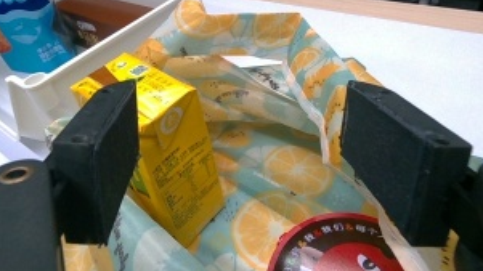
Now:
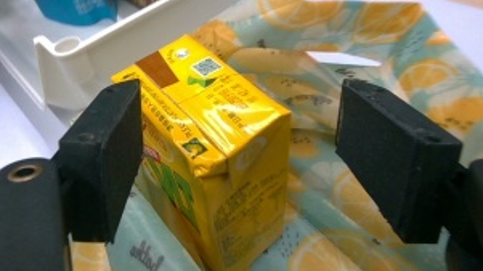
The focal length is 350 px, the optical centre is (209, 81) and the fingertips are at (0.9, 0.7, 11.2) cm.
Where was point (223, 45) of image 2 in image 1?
[155, 55]
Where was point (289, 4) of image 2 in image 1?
[197, 18]
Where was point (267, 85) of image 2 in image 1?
[199, 88]
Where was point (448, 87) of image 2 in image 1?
[315, 63]
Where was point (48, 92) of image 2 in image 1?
[20, 122]
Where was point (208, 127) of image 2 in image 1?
[141, 106]
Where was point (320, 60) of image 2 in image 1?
[237, 64]
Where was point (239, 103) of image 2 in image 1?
[161, 88]
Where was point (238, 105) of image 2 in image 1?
[160, 89]
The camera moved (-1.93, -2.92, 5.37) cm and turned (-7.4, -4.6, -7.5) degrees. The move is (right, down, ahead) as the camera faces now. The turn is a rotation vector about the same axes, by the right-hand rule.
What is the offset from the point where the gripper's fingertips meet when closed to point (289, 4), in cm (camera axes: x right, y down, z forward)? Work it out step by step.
Same point in image 1: (197, 18)
Lens distortion: small
Corrected for the turn = (197, 18) rotated by (7.4, 4.6, 7.5) degrees = (237, -29)
Disparity in x = 237 - 289 = -52 px
Pixels from centre = 237 - 209 = 28 px
Depth = (focal length * move right - pixels from centre * move ahead) / disparity = (350 * (-1.93) - 28 * 5.37) / (-52) = (-675.5 - 150.36) / (-52) = -825.86 / (-52) = 15.9 cm
Right of the camera = (x - centre x) * depth / focal length = (289 - 209) * 15.9 / 350 = 3.6 cm
Down from the camera = (y - centre y) * depth / focal length = (4 - 81) * 15.9 / 350 = -3.5 cm
From the fingertips = (right, down, depth) - fingertips = (3.6, -3.5, 15.9) - (0.9, 0.7, 11.2) = (2.7, -4.2, 4.7) cm
Between the fingers? no
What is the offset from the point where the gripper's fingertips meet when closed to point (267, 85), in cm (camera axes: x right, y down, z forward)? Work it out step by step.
Same point in image 1: (199, 88)
Lens distortion: small
Corrected for the turn = (199, 88) rotated by (7.4, 4.6, 7.5) degrees = (229, 43)
Disparity in y = 43 - 85 = -42 px
Pixels from centre = 43 - 81 = -38 px
Depth = (focal length * move down - pixels from centre * move ahead) / disparity = (350 * (-2.92) - (-38) * 5.37) / (-42) = (-1022 - (-204.06)) / (-42) = -817.94 / (-42) = 19.5 cm
Right of the camera = (x - centre x) * depth / focal length = (267 - 209) * 19.5 / 350 = 3.2 cm
Down from the camera = (y - centre y) * depth / focal length = (85 - 81) * 19.5 / 350 = 0.2 cm
From the fingertips = (right, down, depth) - fingertips = (3.2, 0.2, 19.5) - (0.9, 0.7, 11.2) = (2.3, -0.5, 8.3) cm
Between the fingers? no
